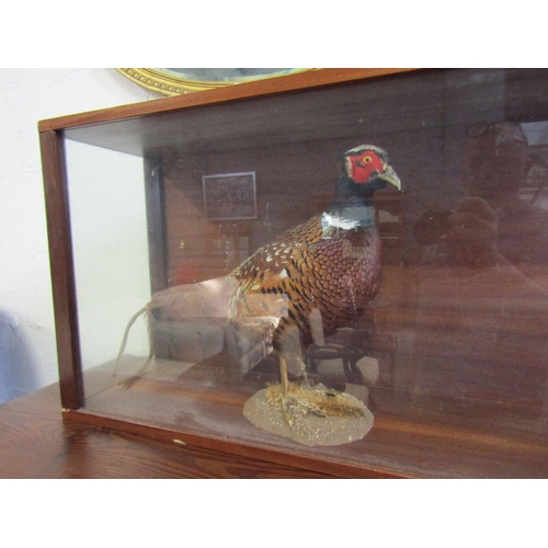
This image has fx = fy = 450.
distance from camera to the taxidermy pheasant near [300, 276]?
[A] 62.4 centimeters
[B] 40.0 centimeters
[A] 62.4 centimeters
